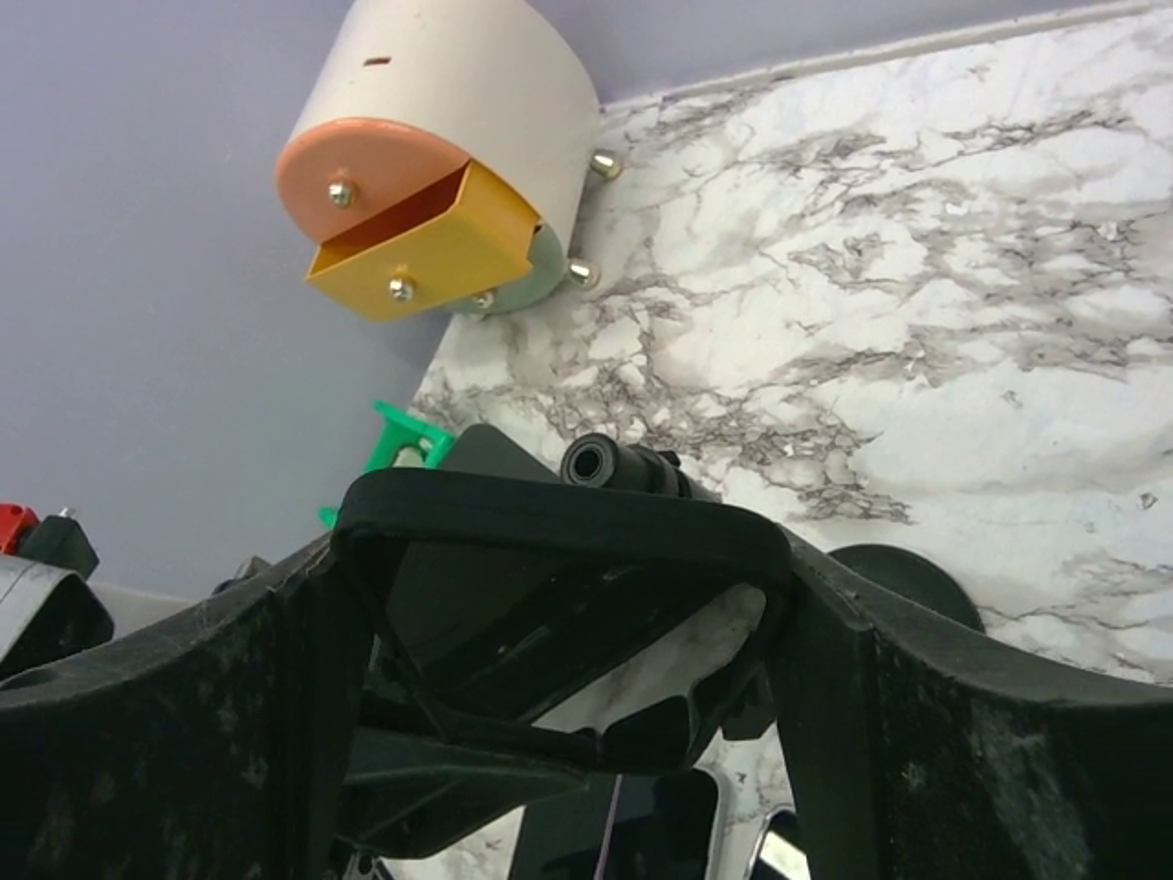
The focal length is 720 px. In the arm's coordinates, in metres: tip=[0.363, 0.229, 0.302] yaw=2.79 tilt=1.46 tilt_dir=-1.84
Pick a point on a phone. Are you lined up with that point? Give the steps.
Phone: at (662, 835)
Going straight down, the gripper lands at: (563, 539)
Error right in the image ≈ -0.168 m (measured in the arm's xy plane; from this camera angle, the point appears right of the landing spot)
Error up in the image ≈ -0.035 m
Image right, in the arm's axes = (cos(yaw), sin(yaw)) = (cos(2.79), sin(2.79)) = (-0.939, 0.344)
Image up, in the arm's axes = (-sin(yaw), cos(yaw)) = (-0.344, -0.939)
Move = error right × image right + error up × image up = -0.168 × (-0.939, 0.344) + (-0.035) × (-0.344, -0.939) = (0.170, -0.025) m
Target = tip + move = (0.363, 0.229) + (0.170, -0.025) = (0.533, 0.204) m
Distance to move = √(0.170² + (-0.025)²) = 0.172 m
Lined up (within 0.02 m)? 0.172 ≥ 0.02, so no
